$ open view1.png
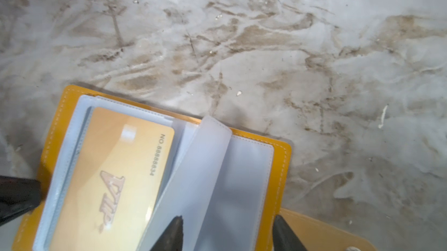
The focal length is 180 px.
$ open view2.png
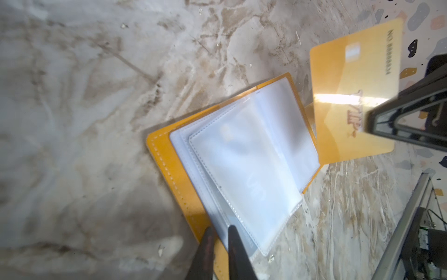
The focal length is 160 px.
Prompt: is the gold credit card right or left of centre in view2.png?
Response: right

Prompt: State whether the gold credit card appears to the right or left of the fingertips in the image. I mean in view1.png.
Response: left

